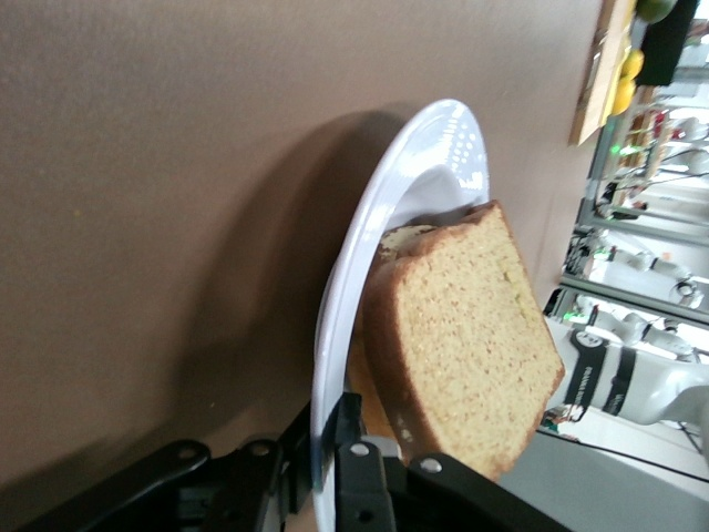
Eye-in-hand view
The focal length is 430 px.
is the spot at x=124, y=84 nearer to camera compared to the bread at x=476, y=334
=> Yes
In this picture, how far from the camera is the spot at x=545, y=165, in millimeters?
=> 598 mm
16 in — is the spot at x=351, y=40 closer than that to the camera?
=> Yes
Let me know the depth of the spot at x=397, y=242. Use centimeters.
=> 19 cm
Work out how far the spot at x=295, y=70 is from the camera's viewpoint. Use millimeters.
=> 145 mm
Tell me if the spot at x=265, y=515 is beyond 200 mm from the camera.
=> No
